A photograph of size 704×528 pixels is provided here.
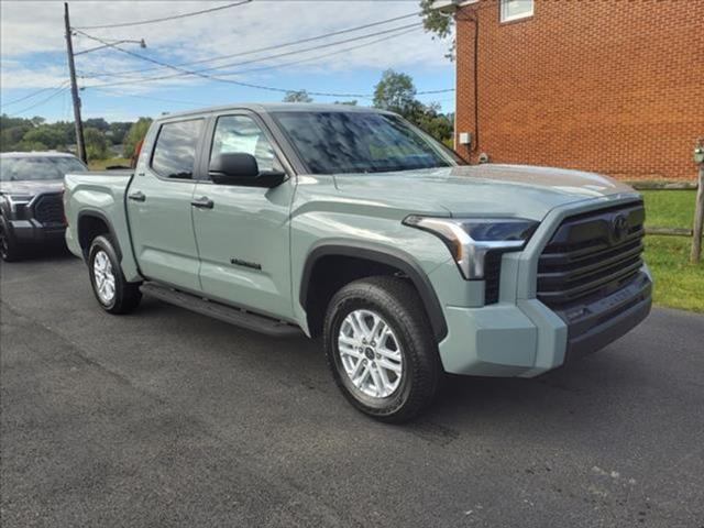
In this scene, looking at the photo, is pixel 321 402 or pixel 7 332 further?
pixel 7 332

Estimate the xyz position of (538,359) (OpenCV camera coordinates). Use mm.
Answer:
(897, 458, 2896)

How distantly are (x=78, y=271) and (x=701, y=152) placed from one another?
42.6ft

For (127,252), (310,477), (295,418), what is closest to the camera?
(310,477)

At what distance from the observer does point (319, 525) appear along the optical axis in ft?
8.38

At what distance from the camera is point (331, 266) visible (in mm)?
3680

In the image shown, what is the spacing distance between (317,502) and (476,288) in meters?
1.23

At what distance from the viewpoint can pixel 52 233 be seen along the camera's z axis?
9.43 m

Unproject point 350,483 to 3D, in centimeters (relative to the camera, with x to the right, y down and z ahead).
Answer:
(-1, 104, 286)

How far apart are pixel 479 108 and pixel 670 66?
5.27 meters

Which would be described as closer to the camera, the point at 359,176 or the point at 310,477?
the point at 310,477

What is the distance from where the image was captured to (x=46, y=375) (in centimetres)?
442

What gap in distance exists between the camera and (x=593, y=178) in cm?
367

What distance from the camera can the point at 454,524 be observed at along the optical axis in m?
2.53

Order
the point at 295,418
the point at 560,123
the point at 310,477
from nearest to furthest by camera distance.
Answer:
the point at 310,477 < the point at 295,418 < the point at 560,123

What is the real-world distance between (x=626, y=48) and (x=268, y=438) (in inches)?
567

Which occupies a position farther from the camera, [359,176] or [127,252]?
[127,252]

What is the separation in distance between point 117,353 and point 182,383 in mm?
986

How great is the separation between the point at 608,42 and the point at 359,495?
582 inches

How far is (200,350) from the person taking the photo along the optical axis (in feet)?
16.0

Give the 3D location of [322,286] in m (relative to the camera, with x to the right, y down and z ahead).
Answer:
(-0.18, 0.14, 3.77)

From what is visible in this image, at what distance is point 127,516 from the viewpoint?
105 inches

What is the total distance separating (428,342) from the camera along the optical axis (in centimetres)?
312
